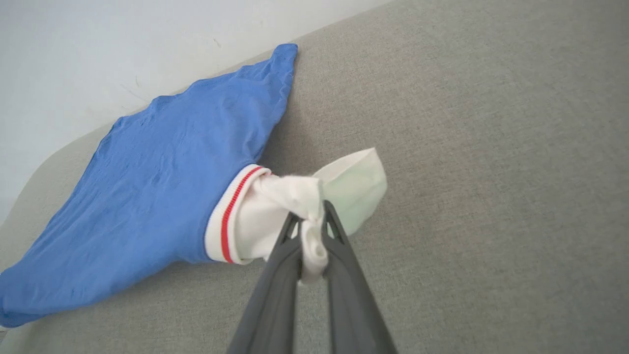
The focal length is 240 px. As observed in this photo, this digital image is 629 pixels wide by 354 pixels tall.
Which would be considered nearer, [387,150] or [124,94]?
[387,150]

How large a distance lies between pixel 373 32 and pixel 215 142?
0.258 metres

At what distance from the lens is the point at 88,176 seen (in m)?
0.345

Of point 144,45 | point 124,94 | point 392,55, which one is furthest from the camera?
point 124,94

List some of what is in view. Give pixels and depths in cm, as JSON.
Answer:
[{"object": "blue cloth", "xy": [162, 187], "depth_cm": 24.7}]

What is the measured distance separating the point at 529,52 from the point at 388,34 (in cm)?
15.6

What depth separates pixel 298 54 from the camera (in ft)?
1.184

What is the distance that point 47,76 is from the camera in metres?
0.533

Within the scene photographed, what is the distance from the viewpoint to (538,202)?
0.162 meters

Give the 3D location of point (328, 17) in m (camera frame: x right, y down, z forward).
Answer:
(0.034, -0.339, 0.511)

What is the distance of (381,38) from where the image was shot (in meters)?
0.314

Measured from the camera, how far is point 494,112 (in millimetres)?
204

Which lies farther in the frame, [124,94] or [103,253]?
[124,94]

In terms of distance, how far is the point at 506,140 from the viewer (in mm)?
189

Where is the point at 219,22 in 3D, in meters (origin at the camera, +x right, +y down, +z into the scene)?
(-0.191, -0.318, 0.493)

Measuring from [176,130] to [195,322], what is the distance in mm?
231

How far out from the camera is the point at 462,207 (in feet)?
0.582

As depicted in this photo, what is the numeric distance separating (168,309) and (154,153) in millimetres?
187
